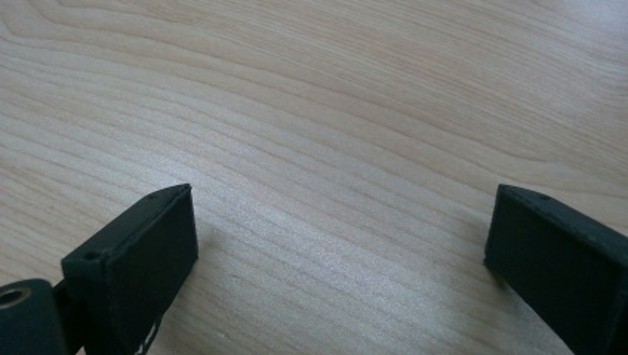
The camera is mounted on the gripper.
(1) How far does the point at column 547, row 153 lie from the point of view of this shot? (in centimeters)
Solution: 11.5 cm
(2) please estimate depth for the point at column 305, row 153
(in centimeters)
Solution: 11.5 cm
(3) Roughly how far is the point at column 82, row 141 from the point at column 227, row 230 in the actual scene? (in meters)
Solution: 0.067 m
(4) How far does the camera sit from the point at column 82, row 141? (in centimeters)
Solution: 11.8 cm
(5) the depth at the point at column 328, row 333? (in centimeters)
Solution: 8.9 cm
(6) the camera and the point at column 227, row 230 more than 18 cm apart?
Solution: nope
